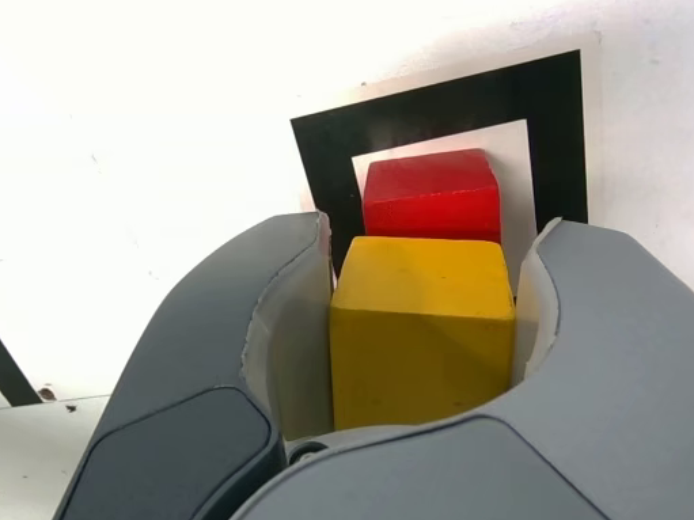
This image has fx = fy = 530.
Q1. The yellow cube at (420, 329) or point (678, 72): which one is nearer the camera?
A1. the yellow cube at (420, 329)

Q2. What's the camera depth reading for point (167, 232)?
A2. 21.5 centimeters

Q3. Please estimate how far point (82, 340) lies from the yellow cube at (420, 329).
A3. 19.4 centimeters

